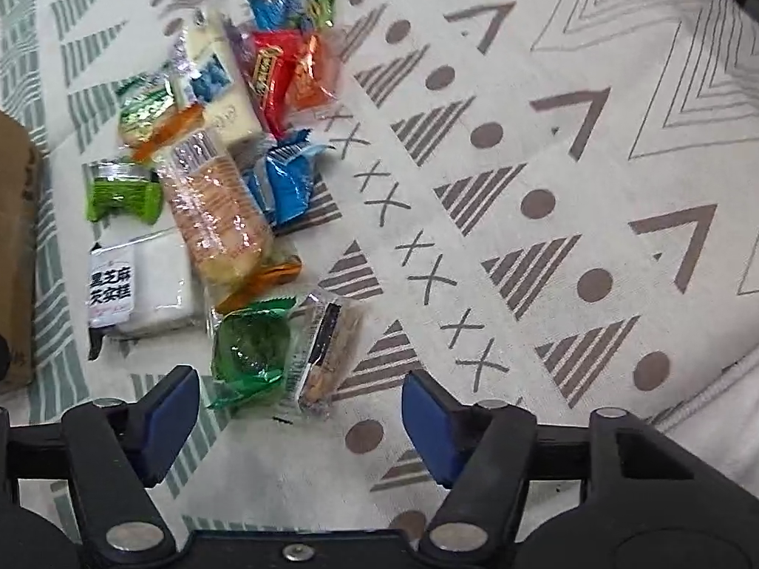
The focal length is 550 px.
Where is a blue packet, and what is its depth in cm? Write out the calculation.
Position in the image: (280, 180)
Edges: (268, 151), (310, 199)
Size in the image = √((310 - 268)² + (199 - 151)²) = 64 px
Real size ≈ 3.4 cm
Distance from the camera = focal length × real size / size in the image = 550 × 3.4 / 64 = 29.2 cm
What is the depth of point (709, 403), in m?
0.185
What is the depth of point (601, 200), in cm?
22.6
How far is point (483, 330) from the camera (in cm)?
23.0
